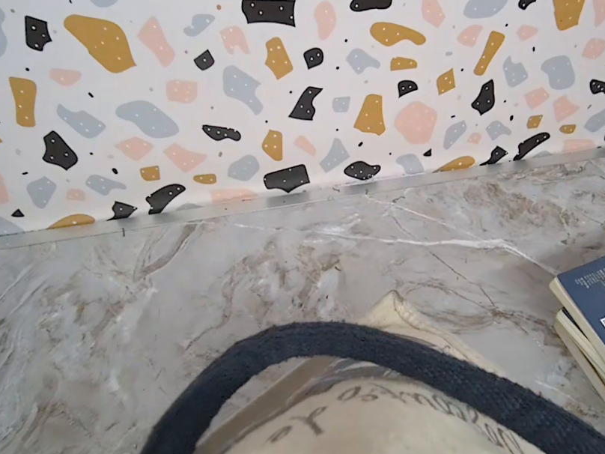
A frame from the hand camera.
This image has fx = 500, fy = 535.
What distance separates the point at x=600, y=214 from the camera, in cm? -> 59.9 cm.
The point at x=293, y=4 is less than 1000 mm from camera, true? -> Yes.
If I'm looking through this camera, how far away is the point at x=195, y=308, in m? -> 0.518 m.
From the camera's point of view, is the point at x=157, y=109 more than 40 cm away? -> Yes.
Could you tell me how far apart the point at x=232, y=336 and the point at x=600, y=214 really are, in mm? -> 469 mm.
